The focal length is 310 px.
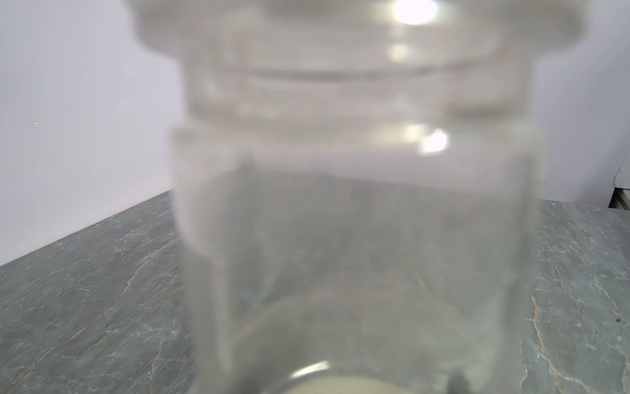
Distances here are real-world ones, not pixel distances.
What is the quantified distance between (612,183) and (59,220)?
826 mm

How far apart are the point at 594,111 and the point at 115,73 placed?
72.5 centimetres

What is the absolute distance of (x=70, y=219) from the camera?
0.487 metres

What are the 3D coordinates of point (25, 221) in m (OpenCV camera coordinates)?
(-0.380, 0.032, 0.447)

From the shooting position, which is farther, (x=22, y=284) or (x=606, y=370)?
(x=22, y=284)

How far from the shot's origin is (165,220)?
18.40 inches

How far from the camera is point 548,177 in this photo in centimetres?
46.3

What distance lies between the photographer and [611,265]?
11.09 inches

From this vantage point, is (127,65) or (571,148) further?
(127,65)

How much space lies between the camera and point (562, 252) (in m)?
0.309

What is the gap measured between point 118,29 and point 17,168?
24.4 cm

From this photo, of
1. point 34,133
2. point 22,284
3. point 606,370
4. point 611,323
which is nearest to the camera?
point 606,370

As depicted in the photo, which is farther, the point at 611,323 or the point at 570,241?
the point at 570,241

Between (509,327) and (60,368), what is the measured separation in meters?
0.353

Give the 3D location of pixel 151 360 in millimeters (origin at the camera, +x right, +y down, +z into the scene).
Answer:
(-126, 120, 246)

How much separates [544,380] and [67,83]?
638mm

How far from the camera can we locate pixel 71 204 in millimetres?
488

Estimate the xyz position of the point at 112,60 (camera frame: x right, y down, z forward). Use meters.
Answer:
(-0.310, -0.197, 0.527)

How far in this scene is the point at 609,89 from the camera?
1.304ft

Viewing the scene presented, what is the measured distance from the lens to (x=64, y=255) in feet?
1.328

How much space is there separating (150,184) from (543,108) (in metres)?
0.656

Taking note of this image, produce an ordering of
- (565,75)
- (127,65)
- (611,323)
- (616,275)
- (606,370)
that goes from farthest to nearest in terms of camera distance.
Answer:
1. (127,65)
2. (565,75)
3. (616,275)
4. (611,323)
5. (606,370)

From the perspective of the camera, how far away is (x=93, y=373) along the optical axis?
243mm
